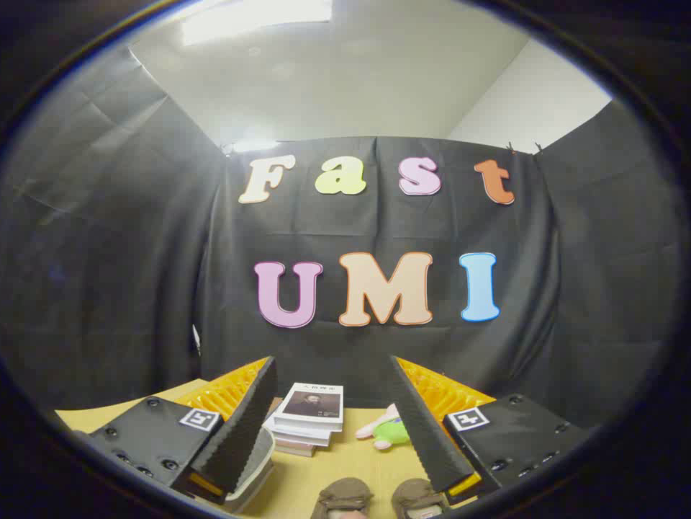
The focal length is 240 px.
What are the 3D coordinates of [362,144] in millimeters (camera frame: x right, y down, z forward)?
(93, -706, 1124)

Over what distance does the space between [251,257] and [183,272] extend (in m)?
0.345

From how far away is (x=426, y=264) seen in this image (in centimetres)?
91.3

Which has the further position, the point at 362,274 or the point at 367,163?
the point at 367,163

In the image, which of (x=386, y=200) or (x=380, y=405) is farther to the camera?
(x=386, y=200)

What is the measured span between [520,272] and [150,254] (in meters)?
1.564

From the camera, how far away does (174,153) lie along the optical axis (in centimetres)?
80.5

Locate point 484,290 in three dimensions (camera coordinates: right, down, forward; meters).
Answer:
(0.574, 0.138, 0.845)

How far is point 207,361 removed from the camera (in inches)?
35.88

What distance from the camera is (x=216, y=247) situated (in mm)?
1069

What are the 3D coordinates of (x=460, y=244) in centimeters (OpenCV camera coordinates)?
(48.6, -7.9, 91.7)

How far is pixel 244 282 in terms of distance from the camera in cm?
102.5

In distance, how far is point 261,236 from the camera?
3.509 feet

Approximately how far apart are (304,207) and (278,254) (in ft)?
0.911

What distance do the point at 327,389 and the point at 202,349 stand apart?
2.295 feet

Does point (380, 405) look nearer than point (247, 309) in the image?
Yes

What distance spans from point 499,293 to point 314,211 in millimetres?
915

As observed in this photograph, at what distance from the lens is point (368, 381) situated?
2.721ft

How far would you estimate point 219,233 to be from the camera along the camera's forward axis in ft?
3.596

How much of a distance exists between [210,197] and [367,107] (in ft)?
6.480

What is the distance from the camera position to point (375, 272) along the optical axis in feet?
3.075
